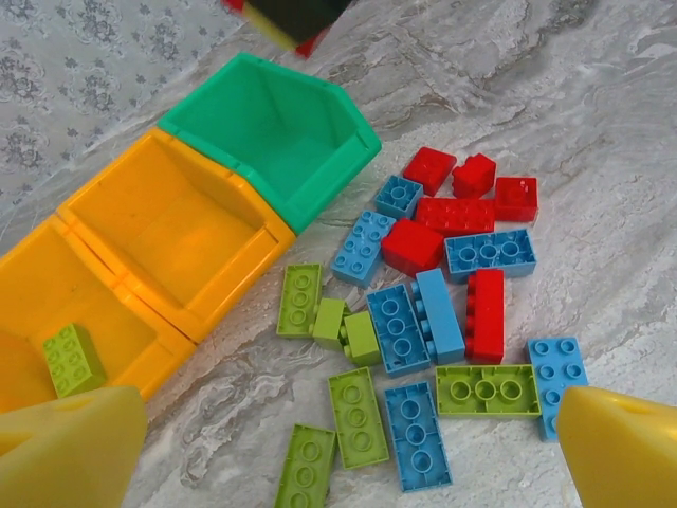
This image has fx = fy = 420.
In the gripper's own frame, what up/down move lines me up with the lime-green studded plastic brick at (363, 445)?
17 centimetres down
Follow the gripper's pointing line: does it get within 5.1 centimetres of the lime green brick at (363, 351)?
No
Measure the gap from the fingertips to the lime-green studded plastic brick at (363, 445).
Around 21 centimetres
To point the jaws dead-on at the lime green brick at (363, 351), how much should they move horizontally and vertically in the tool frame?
1 centimetre right, then 12 centimetres down
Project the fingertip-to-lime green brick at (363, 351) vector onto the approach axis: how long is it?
Around 16 centimetres
